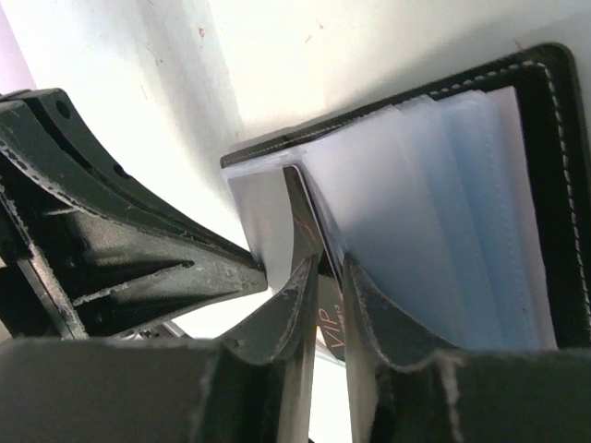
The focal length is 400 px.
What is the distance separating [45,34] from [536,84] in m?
0.524

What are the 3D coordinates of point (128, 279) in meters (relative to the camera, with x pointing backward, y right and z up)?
(-0.177, -0.071, -0.025)

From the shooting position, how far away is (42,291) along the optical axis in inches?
6.49

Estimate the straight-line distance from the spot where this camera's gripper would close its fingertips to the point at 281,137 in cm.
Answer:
5.3

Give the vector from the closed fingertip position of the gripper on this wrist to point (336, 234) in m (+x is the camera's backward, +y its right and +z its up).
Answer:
(0.014, 0.001, 0.012)

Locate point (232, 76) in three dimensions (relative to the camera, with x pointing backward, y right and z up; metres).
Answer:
(-0.173, -0.027, 0.062)

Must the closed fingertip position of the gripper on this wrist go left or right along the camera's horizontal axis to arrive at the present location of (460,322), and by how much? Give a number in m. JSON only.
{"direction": "right", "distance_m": 0.032}

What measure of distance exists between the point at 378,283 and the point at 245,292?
0.082 m

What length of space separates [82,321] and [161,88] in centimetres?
14.0

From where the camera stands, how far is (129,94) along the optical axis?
0.295 metres

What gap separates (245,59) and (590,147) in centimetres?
12.8

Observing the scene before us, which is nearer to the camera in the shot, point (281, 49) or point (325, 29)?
point (325, 29)

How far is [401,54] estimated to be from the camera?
0.101 m

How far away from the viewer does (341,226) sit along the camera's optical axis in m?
0.131

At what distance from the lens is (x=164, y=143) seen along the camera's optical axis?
0.274 meters

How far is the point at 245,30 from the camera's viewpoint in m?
0.154

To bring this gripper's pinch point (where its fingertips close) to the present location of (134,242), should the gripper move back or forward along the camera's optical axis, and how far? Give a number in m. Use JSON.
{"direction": "forward", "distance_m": 0.024}

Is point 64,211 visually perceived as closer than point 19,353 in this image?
No

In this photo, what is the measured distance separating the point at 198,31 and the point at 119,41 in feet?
0.392

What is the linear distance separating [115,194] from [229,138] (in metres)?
0.057

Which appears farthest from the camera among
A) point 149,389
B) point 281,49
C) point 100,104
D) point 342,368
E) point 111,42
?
point 100,104

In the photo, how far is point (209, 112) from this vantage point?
20.4 cm

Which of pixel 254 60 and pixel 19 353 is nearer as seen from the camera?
pixel 19 353

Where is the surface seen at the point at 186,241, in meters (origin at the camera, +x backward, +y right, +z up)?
(-0.174, -0.046, -0.008)

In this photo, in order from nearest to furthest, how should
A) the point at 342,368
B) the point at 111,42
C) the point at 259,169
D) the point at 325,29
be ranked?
1. the point at 325,29
2. the point at 259,169
3. the point at 342,368
4. the point at 111,42

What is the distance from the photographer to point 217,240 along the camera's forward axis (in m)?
0.184

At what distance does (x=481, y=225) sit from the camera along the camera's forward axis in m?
0.091
